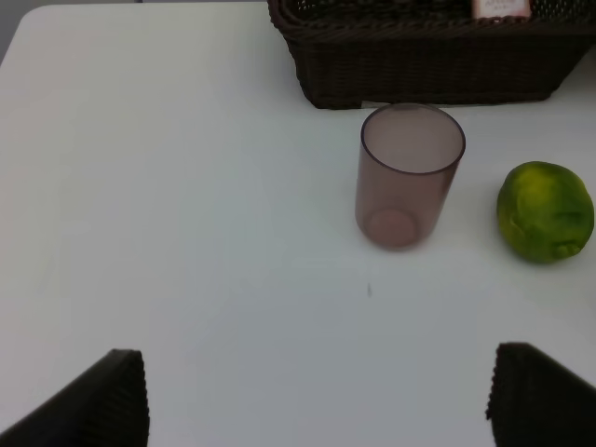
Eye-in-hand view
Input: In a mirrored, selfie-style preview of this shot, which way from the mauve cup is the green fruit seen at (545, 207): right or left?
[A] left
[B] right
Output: [A] left
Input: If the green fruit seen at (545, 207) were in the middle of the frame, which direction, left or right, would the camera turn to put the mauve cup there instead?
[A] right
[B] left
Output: [B] left
